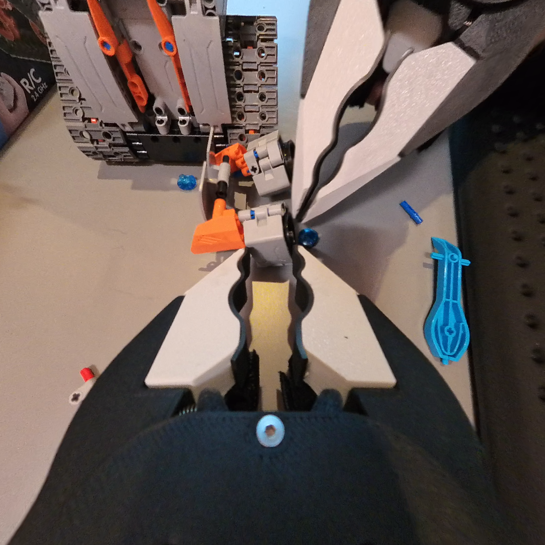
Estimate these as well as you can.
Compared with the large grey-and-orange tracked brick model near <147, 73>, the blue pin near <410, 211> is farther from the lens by 0.047 m.
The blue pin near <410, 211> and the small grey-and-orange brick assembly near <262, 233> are 0.140 m apart.
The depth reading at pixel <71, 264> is 0.171 m.
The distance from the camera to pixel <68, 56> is 0.124 m.
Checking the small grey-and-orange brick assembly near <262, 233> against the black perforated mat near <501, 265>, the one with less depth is the small grey-and-orange brick assembly.
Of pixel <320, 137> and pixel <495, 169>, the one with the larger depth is pixel <495, 169>.
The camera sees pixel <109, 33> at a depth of 0.119 m.
